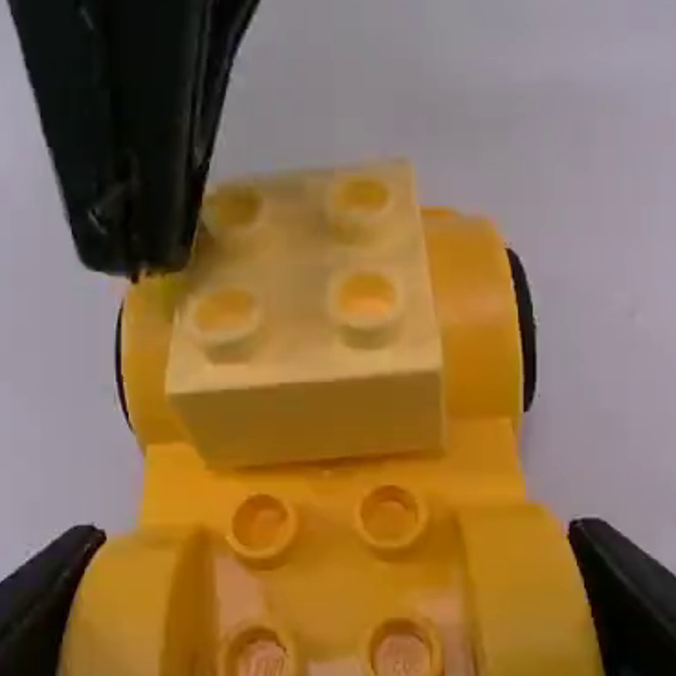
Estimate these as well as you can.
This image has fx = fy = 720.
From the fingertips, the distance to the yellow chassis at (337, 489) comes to 0.010 meters.
